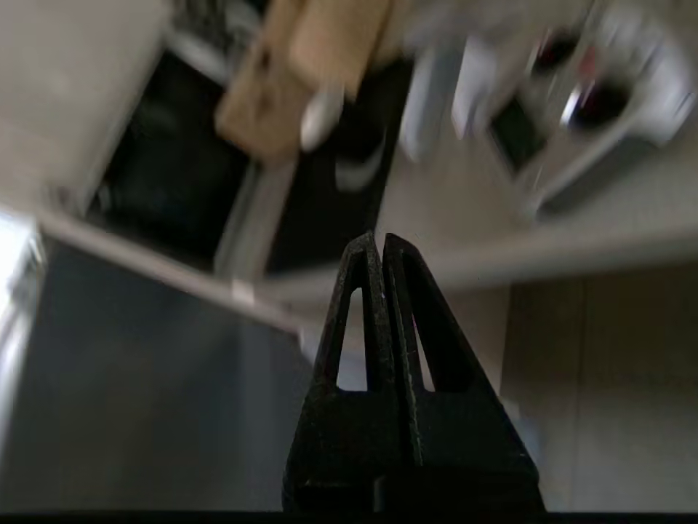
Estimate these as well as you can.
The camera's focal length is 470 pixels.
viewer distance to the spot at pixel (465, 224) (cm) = 53.5
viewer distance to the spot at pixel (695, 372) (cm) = 100.5
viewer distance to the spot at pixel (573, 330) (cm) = 124.1
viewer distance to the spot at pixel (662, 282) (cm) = 112.4
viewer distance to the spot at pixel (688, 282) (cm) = 108.3
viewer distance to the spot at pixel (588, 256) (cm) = 41.1
